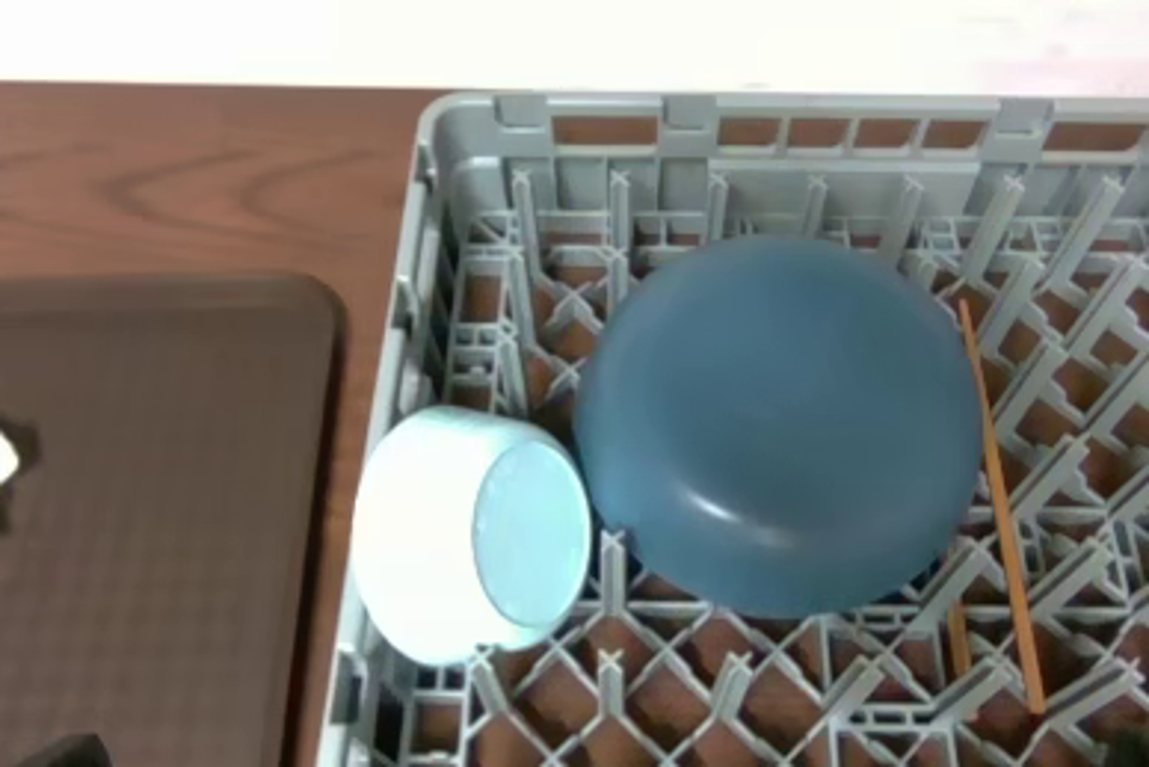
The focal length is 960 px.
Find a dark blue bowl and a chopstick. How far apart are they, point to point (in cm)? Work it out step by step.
Dark blue bowl: pixel (777, 401), depth: about 43.3 cm
Chopstick: pixel (1020, 626), depth: about 46.5 cm
Gap in the image plane: about 16.4 cm
Depth gap = 46.5 - 43.3 = 3.2 cm
Total distance = sqrt(gap in the image plane^2 + depth gap^2) = sqrt(16.4^2 + 3.2^2) = 16.7 cm
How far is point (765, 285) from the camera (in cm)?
45.5
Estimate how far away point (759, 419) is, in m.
0.429
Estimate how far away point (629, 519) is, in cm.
43.9
